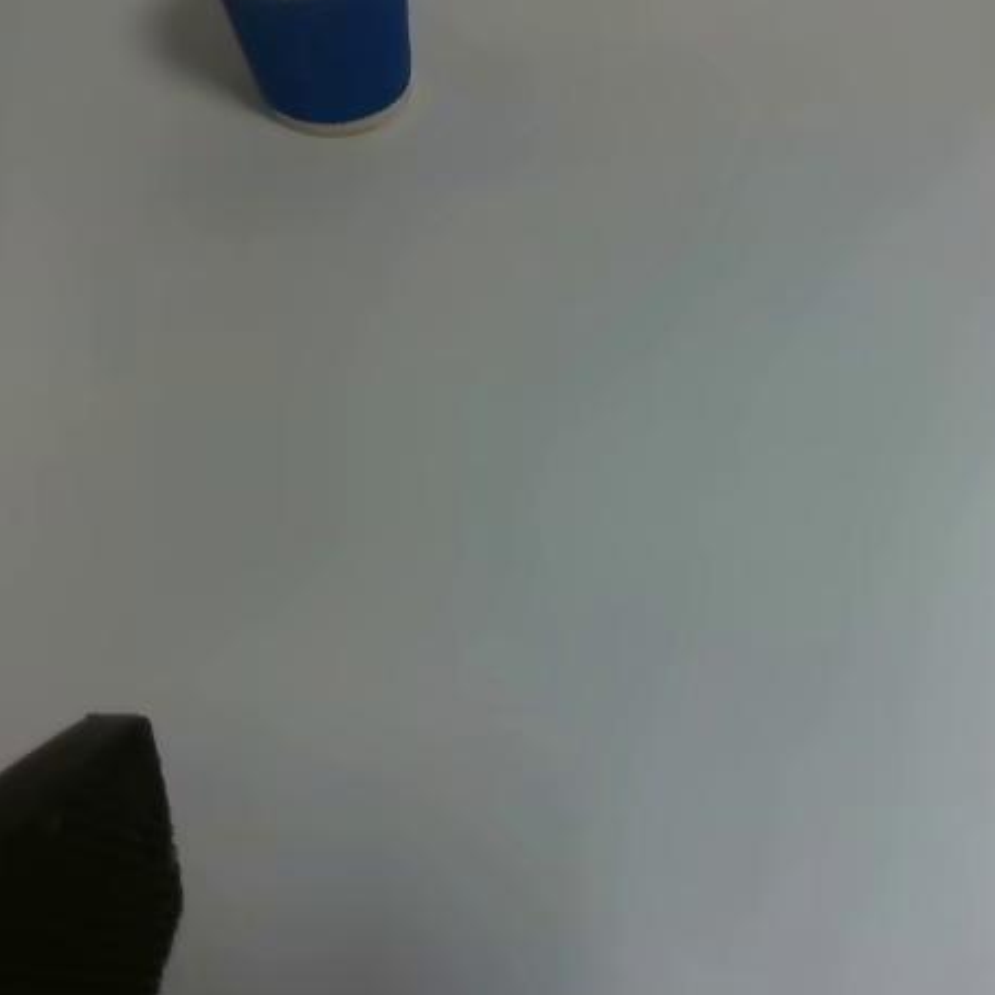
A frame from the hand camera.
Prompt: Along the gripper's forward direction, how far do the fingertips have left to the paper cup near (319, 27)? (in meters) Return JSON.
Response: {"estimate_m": 0.409}

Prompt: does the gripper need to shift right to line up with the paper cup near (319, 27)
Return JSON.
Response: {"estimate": false}

